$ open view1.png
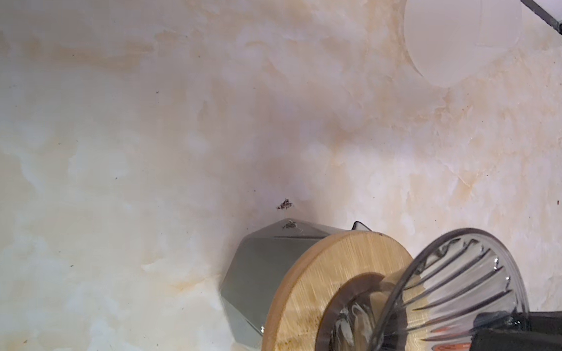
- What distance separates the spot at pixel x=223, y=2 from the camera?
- 253 millimetres
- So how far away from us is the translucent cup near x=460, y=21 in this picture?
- 280 millimetres
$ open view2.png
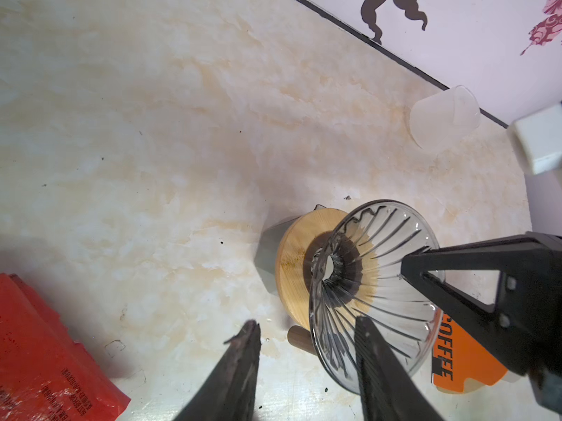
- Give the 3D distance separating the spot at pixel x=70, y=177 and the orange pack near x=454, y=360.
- 521 millimetres
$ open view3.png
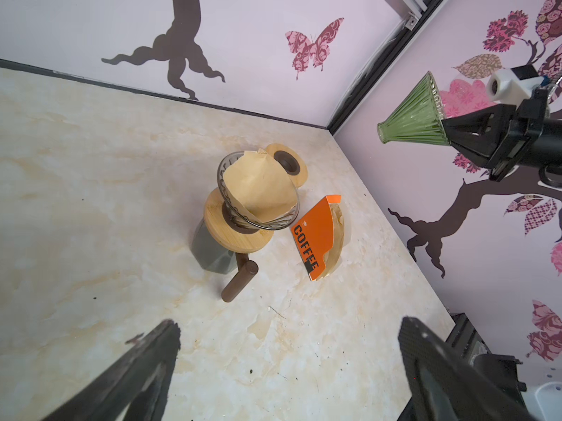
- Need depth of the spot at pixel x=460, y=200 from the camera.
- 662 millimetres
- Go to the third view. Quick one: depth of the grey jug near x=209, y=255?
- 378 millimetres
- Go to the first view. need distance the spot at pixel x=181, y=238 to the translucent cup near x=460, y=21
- 281 millimetres
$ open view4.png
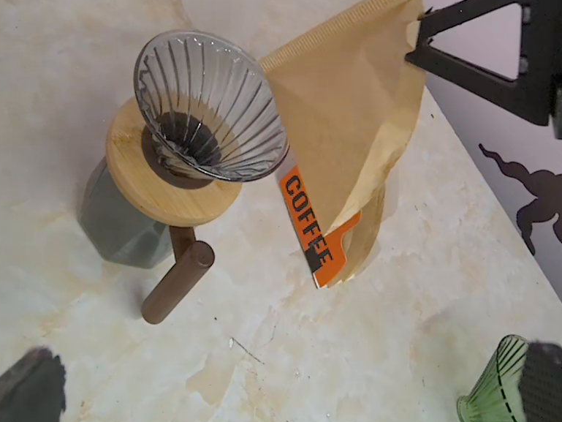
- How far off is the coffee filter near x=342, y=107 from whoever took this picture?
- 270 millimetres
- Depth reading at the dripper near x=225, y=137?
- 352 millimetres
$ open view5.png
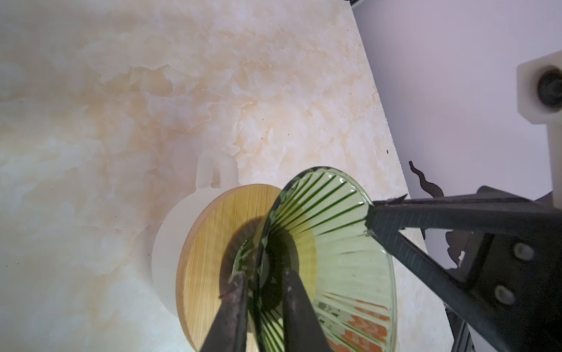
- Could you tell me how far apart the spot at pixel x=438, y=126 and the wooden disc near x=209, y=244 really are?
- 547 millimetres
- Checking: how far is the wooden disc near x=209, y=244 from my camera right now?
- 136 millimetres
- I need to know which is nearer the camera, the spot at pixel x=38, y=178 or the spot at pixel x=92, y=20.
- the spot at pixel x=38, y=178
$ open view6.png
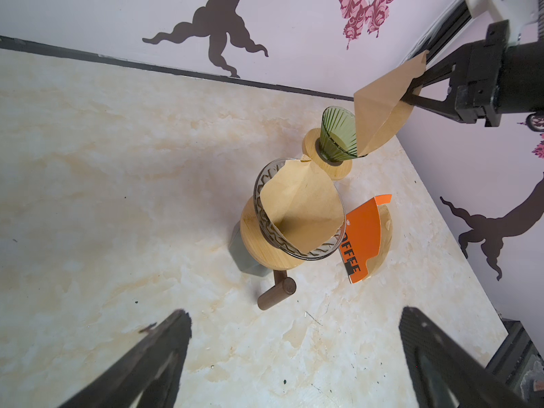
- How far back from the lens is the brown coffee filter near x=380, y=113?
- 279 millimetres
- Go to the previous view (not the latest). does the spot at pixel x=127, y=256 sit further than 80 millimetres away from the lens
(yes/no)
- yes
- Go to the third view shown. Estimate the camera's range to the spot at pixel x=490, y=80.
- 329 millimetres
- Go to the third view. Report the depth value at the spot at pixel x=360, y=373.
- 413 millimetres
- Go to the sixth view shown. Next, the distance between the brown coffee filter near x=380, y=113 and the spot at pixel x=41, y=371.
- 446 millimetres
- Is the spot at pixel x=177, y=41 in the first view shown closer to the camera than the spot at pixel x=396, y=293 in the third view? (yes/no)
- yes
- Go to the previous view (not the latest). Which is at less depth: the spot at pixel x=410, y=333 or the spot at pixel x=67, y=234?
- the spot at pixel x=67, y=234
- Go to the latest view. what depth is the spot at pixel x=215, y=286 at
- 332 millimetres
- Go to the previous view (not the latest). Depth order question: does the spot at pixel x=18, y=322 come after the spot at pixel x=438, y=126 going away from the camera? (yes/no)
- no
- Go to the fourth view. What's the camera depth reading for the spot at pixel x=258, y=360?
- 439 millimetres
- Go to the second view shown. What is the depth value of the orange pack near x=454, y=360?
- 333 millimetres
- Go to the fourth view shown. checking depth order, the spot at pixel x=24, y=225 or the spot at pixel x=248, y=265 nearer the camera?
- the spot at pixel x=24, y=225
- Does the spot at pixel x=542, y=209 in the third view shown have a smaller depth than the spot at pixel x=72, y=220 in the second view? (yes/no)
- no
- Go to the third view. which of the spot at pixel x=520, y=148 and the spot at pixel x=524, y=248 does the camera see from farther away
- the spot at pixel x=524, y=248
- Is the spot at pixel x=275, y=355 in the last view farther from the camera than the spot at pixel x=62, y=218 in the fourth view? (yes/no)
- no
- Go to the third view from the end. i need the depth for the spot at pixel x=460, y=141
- 877 millimetres
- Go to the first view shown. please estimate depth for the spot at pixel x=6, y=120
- 200 millimetres
